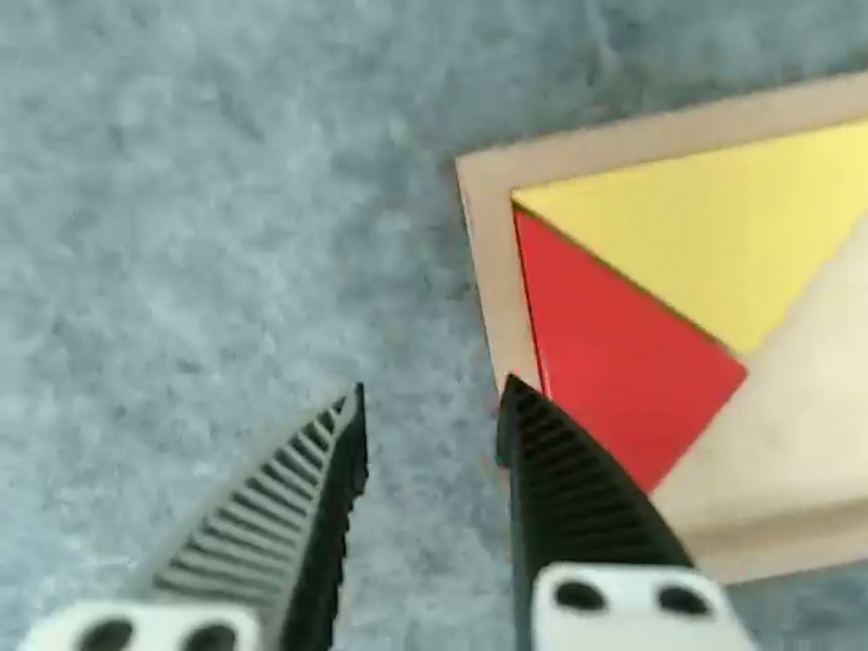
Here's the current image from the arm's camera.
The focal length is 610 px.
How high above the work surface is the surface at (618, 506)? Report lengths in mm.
63 mm
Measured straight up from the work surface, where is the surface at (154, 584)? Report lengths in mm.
76 mm
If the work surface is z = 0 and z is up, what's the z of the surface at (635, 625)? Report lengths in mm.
85 mm
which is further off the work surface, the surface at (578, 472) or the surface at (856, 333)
the surface at (578, 472)
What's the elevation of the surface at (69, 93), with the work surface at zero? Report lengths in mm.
0 mm
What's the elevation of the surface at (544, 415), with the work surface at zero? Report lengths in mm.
38 mm
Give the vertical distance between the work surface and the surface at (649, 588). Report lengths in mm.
80 mm
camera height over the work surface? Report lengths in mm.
146 mm
